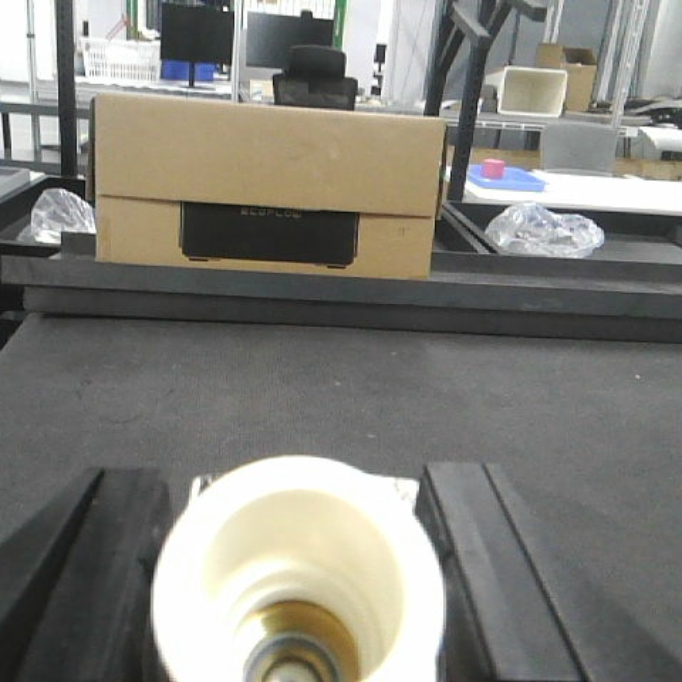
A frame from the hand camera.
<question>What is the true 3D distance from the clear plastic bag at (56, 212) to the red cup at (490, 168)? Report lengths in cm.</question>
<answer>136.6cm</answer>
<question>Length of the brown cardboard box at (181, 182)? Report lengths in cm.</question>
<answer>44.4cm</answer>
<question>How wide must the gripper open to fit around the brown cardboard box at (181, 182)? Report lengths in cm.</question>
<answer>20.9cm</answer>
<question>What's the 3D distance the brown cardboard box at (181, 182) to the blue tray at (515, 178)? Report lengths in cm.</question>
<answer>154.8cm</answer>
